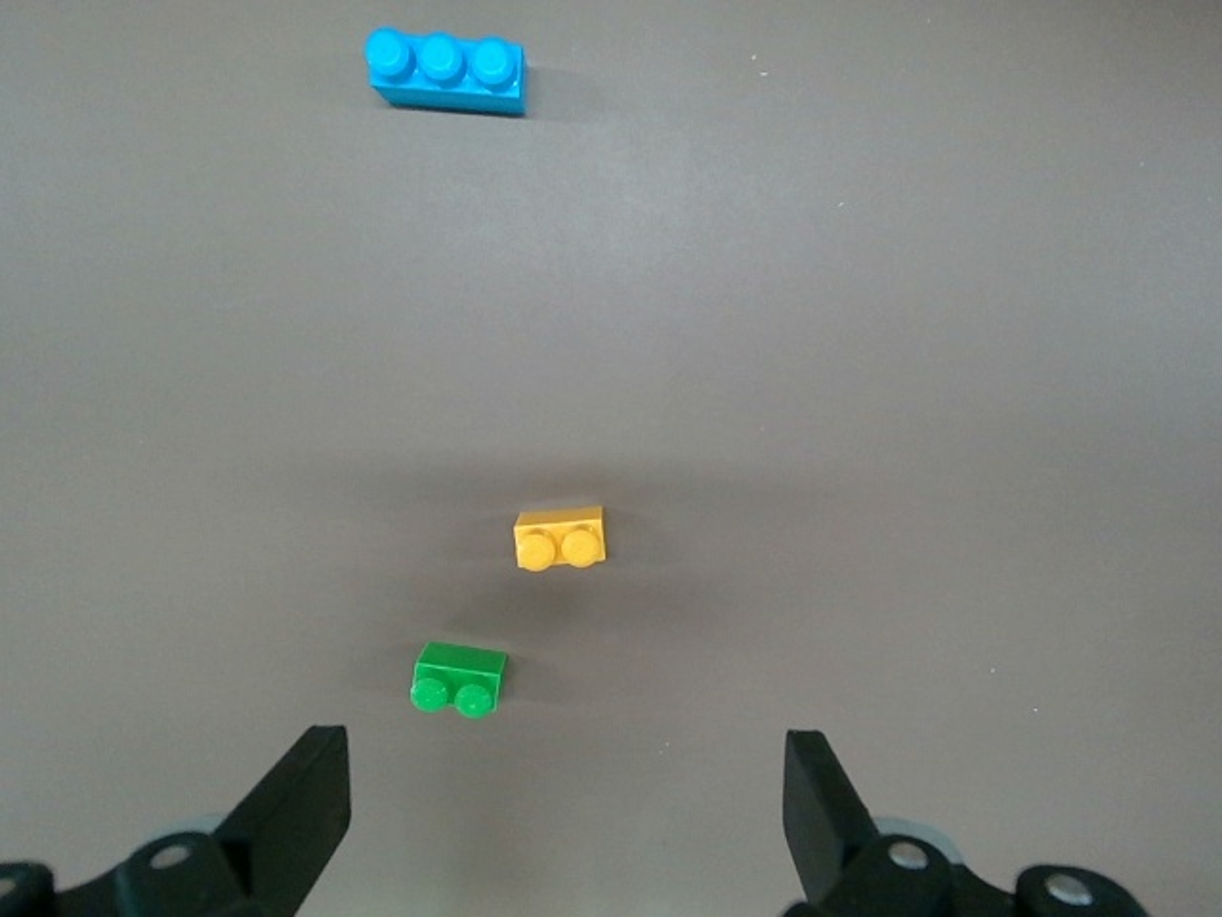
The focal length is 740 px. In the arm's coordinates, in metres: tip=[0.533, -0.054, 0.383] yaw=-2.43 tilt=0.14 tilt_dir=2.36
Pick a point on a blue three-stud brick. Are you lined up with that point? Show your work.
Blue three-stud brick: at (422, 71)
Spot straight below the gripper: (597, 433)
Gap right in the picture: about -0.102 m
Gap up in the picture: about 0.236 m
Picture right, in the arm's axes = (cos(yaw), sin(yaw)) = (cos(-2.43), sin(-2.43)) = (-0.757, -0.653)
Picture up, in the arm's axes = (-sin(yaw), cos(yaw)) = (0.653, -0.757)
Move = gap right * picture right + gap up * picture up = -0.102 * (-0.757, -0.653) + 0.236 * (0.653, -0.757) = (0.231, -0.112) m
New position = tip + move = (0.533, -0.054) + (0.231, -0.112) = (0.764, -0.166) m
Length of the move = sqrt(0.231^2 + (-0.112)^2) = 0.257 m
Lined up (within 0.02 m)? 0.257 >= 0.02, so no
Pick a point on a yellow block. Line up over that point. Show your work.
Yellow block: at (554, 535)
Spot straight below the gripper: (597, 433)
Gap right in the picture: about -0.029 m
Gap up in the picture: about -0.063 m
Picture right, in the arm's axes = (cos(yaw), sin(yaw)) = (cos(-2.43), sin(-2.43)) = (-0.757, -0.653)
Picture up, in the arm's axes = (-sin(yaw), cos(yaw)) = (0.653, -0.757)
Move = gap right * picture right + gap up * picture up = -0.029 * (-0.757, -0.653) + (-0.063) * (0.653, -0.757) = (-0.019, 0.067) m
New position = tip + move = (0.533, -0.054) + (-0.019, 0.067) = (0.514, 0.013) m
Length of the move = sqrt((-0.019)^2 + 0.067^2) = 0.070 m
Lined up to begin with (within 0.02 m)? 0.070 >= 0.02, so no
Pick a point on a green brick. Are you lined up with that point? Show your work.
Green brick: at (455, 677)
Spot straight below the gripper: (597, 433)
Gap right in the picture: about -0.105 m
Gap up in the picture: about -0.167 m
Picture right, in the arm's axes = (cos(yaw), sin(yaw)) = (cos(-2.43), sin(-2.43)) = (-0.757, -0.653)
Picture up, in the arm's axes = (-sin(yaw), cos(yaw)) = (0.653, -0.757)
Move = gap right * picture right + gap up * picture up = -0.105 * (-0.757, -0.653) + (-0.167) * (0.653, -0.757) = (-0.030, 0.195) m
New position = tip + move = (0.533, -0.054) + (-0.030, 0.195) = (0.503, 0.141) m
Length of the move = sqrt((-0.030)^2 + 0.195^2) = 0.197 m
Lined up (within 0.02 m)? 0.197 >= 0.02, so no
